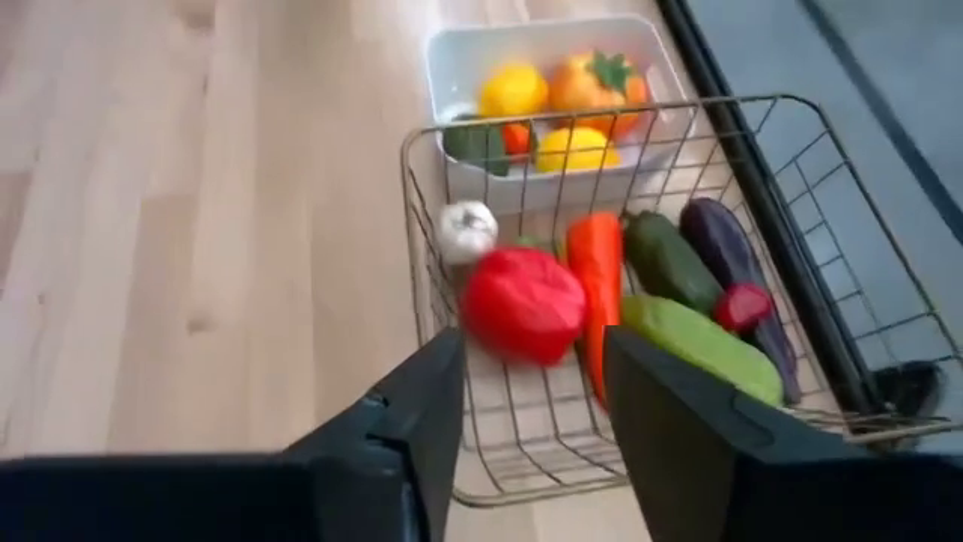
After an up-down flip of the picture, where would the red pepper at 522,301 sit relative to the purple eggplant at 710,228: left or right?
left

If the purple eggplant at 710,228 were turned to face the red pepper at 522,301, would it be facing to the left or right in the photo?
left

